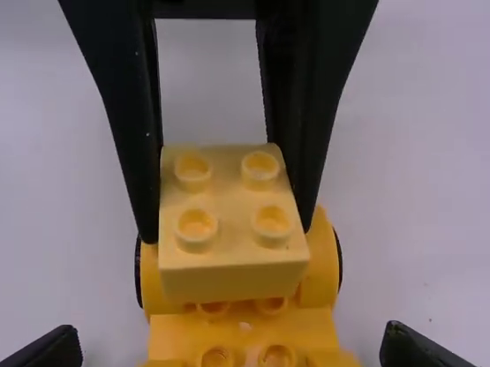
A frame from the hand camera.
Give me the depth of the pale yellow block located at column 234, row 207. Use mm. Format: JSON -> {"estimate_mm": 81}
vertical offset of the pale yellow block located at column 234, row 207 from the tool axis in the end effector's frame, in mm? Format: JSON Count down as positive. -> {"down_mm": -39}
Side offset from my fingertips to the pale yellow block located at column 234, row 207, in mm? Format: JSON Use signs: + is right. -> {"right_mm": 1}
